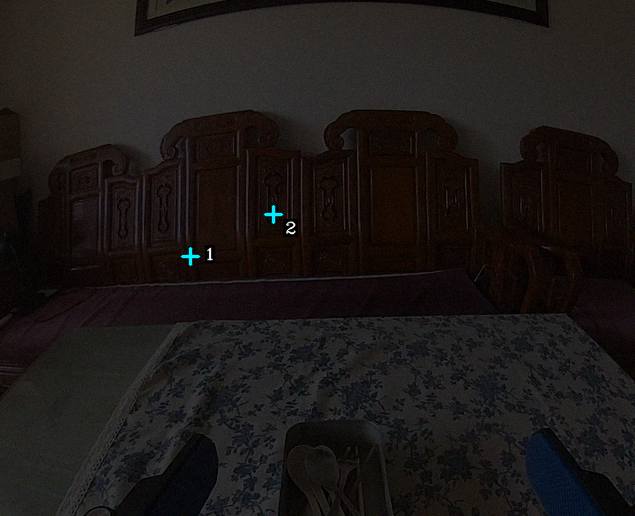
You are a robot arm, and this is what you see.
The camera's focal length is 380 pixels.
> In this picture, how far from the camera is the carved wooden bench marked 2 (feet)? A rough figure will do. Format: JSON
{"estimate_ft": 5}
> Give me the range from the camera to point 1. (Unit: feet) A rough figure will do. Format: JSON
{"estimate_ft": 5}
